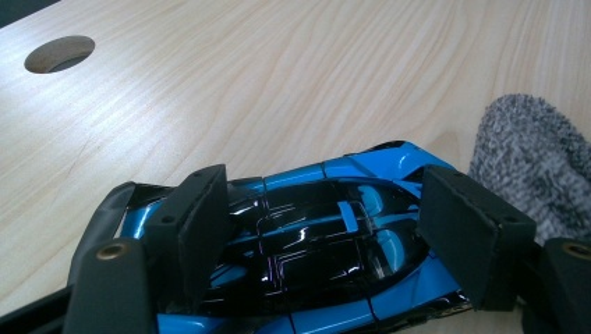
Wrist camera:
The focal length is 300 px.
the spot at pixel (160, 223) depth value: 6.4 centimetres.
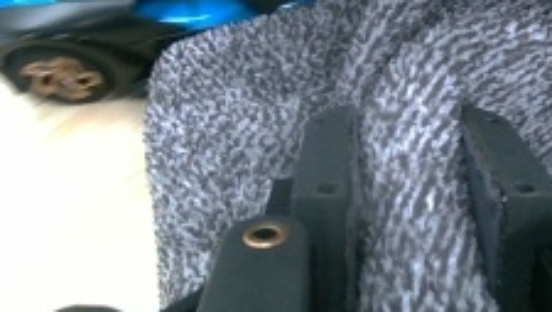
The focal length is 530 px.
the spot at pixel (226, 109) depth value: 10.3 centimetres.
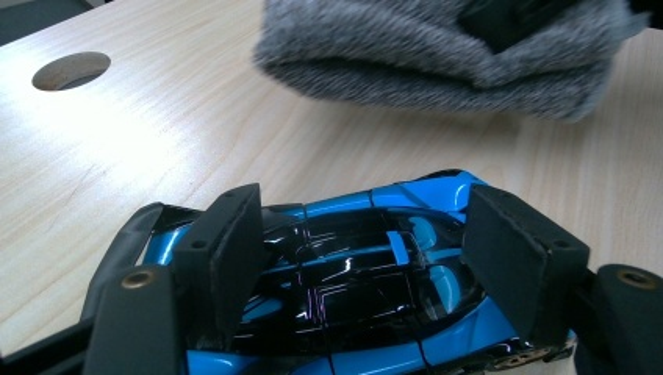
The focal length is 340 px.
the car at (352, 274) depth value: 8.7 centimetres.
